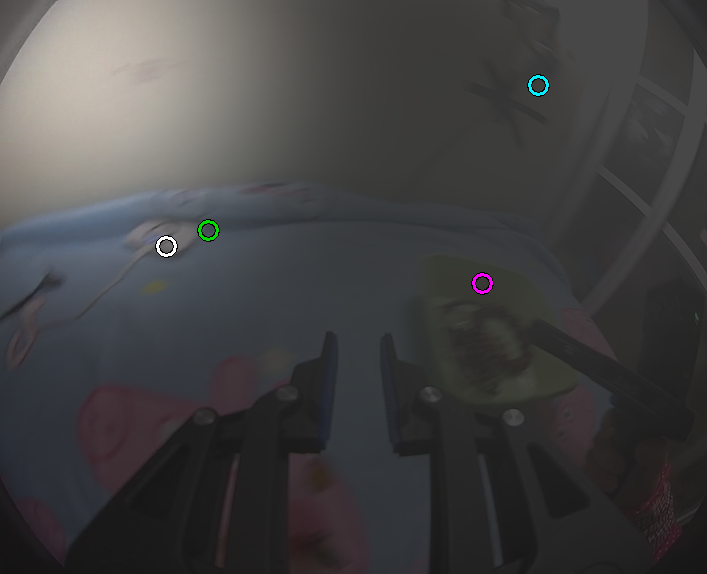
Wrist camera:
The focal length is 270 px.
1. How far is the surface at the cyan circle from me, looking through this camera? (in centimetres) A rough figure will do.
Approximately 31 cm.
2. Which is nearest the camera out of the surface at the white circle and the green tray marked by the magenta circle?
The surface at the white circle.
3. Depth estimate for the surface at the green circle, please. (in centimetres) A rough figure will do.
Approximately 30 cm.
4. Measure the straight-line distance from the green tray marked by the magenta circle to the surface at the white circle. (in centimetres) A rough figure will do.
Approximately 38 cm.
